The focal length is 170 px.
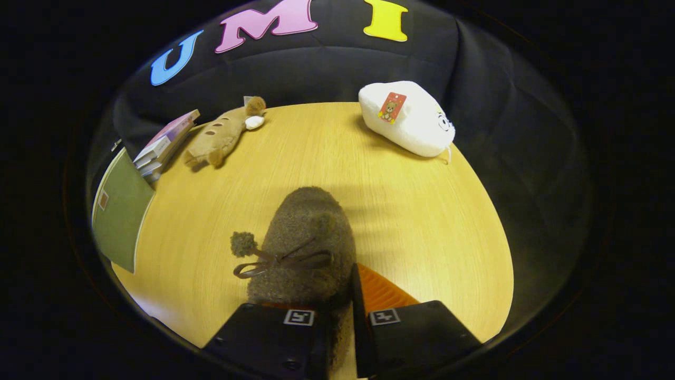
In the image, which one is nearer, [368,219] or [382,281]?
[382,281]

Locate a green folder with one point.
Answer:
[121,210]

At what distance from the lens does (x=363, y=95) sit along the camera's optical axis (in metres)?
0.257

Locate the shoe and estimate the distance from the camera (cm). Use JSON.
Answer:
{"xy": [306, 243], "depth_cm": 12.7}

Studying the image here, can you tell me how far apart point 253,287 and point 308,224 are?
7.5cm

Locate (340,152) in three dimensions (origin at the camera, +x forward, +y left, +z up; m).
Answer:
(0.292, 0.001, 0.088)

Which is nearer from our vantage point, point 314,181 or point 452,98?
point 314,181

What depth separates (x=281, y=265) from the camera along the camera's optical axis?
0.110 meters

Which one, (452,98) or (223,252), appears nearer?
(223,252)

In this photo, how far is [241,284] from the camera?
14.9 centimetres

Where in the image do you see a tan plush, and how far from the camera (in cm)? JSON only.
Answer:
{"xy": [219, 138], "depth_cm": 26.6}

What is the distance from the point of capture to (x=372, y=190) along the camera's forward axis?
0.233 metres

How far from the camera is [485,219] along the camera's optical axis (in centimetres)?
18.6

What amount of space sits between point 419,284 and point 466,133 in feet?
2.333

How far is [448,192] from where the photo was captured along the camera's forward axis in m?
0.223

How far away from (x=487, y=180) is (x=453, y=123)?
1.031ft

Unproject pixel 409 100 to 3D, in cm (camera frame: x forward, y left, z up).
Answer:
(20.9, -10.3, 16.9)

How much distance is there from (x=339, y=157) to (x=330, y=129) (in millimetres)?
121

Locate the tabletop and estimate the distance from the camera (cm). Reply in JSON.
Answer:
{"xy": [421, 221], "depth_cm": 19.6}

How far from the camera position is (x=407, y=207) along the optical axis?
21.1 cm

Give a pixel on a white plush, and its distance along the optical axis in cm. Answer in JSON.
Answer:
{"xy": [408, 121], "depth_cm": 22.3}

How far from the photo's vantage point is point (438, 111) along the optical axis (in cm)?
22.2
